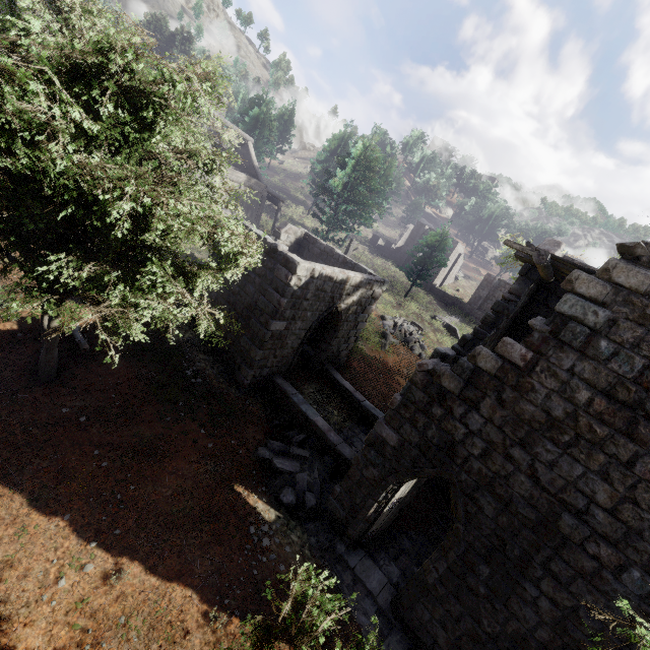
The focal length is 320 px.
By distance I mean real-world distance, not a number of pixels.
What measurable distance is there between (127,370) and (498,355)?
33.3 ft

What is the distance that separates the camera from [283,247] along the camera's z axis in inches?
415

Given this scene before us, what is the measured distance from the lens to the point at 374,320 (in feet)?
76.4

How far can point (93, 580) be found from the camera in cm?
597

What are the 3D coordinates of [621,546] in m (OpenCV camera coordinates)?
(5.00, 3.75, 5.49)

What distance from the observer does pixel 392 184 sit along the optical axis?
35750mm

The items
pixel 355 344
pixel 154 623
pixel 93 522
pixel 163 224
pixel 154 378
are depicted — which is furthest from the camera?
pixel 355 344

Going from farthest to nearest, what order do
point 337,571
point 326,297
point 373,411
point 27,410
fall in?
point 373,411 > point 326,297 > point 337,571 > point 27,410

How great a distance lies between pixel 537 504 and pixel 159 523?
7.79 meters

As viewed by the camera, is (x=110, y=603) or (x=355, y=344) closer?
(x=110, y=603)

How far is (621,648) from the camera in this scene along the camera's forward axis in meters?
5.47

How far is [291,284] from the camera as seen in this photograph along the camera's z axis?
409 inches

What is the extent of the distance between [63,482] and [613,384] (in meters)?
10.8

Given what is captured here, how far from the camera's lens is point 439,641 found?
7.38 metres

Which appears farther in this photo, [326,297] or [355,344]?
[355,344]

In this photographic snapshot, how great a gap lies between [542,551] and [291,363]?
29.8 ft

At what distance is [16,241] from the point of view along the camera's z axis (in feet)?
20.5

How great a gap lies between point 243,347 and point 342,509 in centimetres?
612

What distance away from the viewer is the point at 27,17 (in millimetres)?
5352

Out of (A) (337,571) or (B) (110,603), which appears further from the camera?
(A) (337,571)

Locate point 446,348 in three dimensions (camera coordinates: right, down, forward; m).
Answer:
(3.18, 0.63, 8.52)

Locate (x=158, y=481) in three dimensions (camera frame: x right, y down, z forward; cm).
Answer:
(-397, 375, 777)

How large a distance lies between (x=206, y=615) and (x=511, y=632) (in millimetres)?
6022
